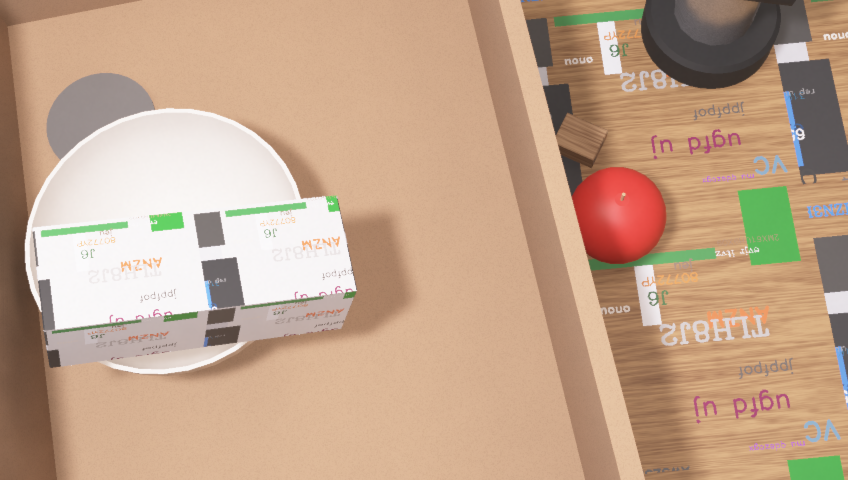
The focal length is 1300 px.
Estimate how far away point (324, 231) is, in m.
0.842
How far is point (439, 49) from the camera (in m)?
1.043
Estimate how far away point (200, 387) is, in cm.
95.7
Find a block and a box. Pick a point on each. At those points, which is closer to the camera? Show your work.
Block: at (580, 140), depth: about 99.8 cm
Box: at (192, 279), depth: about 80.9 cm
Depths: 80.9 < 99.8
Closer to the camera: box
